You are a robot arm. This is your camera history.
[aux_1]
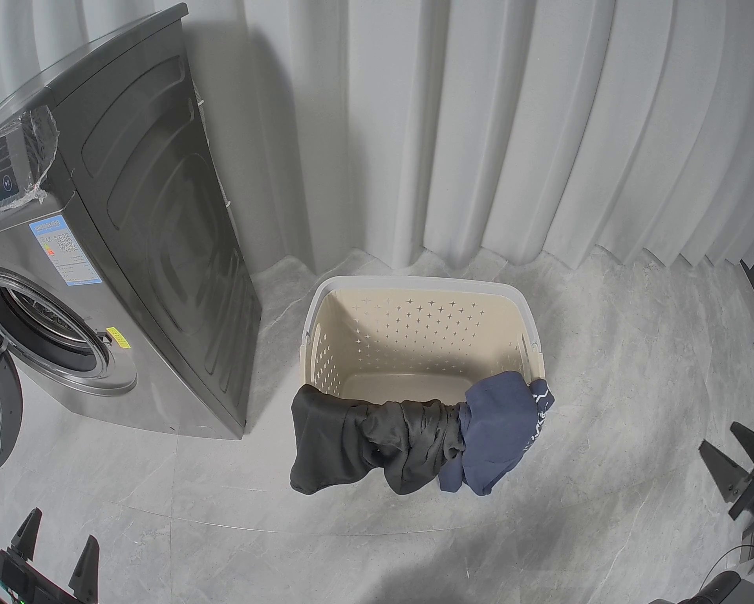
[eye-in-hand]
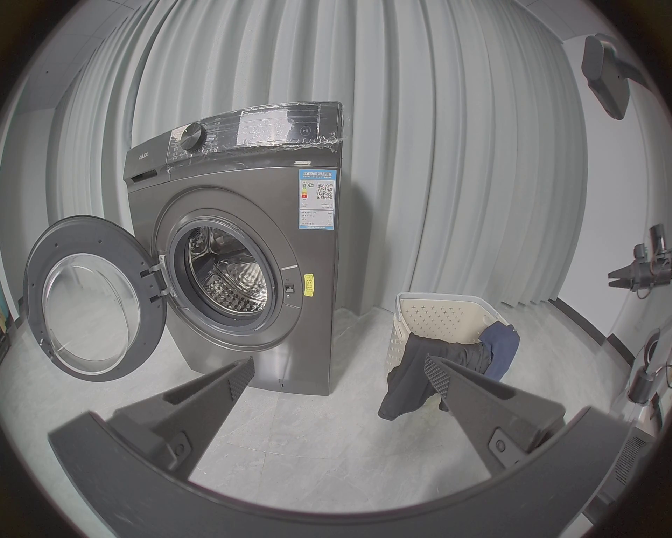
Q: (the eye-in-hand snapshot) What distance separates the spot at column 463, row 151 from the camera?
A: 70.6 cm
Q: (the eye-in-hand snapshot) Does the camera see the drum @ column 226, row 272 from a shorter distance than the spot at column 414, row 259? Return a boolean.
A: True
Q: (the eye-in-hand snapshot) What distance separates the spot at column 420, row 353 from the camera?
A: 39.3 cm
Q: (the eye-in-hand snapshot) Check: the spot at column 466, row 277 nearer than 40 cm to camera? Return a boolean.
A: False
